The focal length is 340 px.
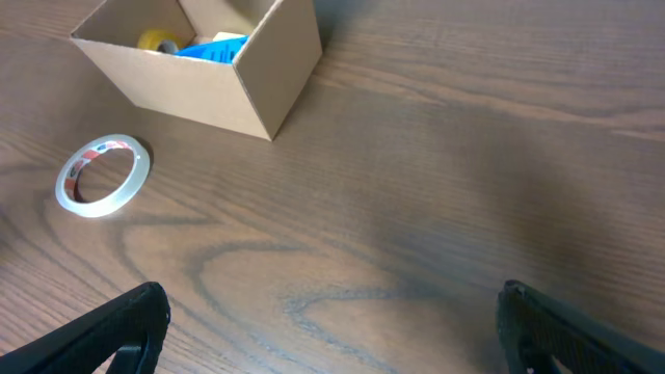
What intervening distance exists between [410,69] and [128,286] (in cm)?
34.4

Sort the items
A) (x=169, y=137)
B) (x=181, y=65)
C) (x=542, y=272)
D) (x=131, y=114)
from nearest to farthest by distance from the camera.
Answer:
1. (x=542, y=272)
2. (x=181, y=65)
3. (x=169, y=137)
4. (x=131, y=114)

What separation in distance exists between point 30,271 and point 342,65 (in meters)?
0.37

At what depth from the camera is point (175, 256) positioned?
11.62 inches

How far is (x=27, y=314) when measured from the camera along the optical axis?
0.29 m

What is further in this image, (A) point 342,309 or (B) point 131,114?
(B) point 131,114

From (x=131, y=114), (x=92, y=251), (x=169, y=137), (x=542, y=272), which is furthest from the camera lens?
(x=131, y=114)

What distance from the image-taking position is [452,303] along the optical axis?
0.24 metres

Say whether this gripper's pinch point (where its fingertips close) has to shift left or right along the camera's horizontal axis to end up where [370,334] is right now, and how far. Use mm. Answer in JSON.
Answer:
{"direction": "right", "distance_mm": 30}

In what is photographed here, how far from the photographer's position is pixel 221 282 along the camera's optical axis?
0.908ft

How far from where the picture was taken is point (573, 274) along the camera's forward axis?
23.9 cm

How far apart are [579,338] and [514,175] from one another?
24.7 cm

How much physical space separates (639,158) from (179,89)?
408 millimetres

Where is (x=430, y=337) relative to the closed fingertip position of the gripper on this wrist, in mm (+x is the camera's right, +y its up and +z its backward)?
(71, -71, -139)

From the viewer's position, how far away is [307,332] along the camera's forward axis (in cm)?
24.8

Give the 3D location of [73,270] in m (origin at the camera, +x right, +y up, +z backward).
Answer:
(-0.233, -0.077, -0.303)

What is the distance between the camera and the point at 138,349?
0.08m

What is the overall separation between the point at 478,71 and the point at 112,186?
0.40 meters

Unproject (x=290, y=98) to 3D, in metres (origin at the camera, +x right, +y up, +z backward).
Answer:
(-0.041, 0.091, -0.352)

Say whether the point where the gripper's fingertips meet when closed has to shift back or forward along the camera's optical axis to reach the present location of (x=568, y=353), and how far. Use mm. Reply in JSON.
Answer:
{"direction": "back", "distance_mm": 27}

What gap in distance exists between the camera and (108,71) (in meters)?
0.34

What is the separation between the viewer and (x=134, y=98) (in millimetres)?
381

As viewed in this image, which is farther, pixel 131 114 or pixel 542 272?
pixel 131 114

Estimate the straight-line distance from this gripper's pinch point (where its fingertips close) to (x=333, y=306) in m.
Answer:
0.17

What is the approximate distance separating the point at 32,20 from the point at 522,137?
0.72 m

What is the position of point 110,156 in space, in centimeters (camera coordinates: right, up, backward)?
(-23.8, 3.2, -36.5)

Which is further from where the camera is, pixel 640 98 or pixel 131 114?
pixel 131 114
